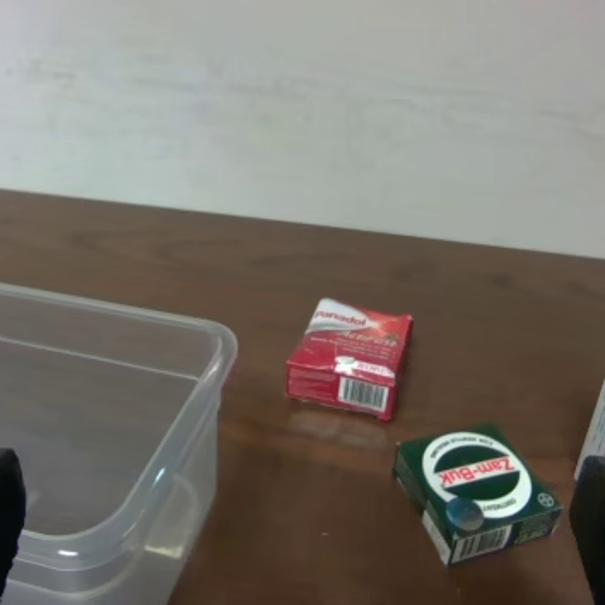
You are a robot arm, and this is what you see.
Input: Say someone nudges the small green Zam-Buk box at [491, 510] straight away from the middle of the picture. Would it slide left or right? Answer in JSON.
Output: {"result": "right"}
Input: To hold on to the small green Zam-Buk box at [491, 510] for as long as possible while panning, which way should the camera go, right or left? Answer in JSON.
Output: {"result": "right"}
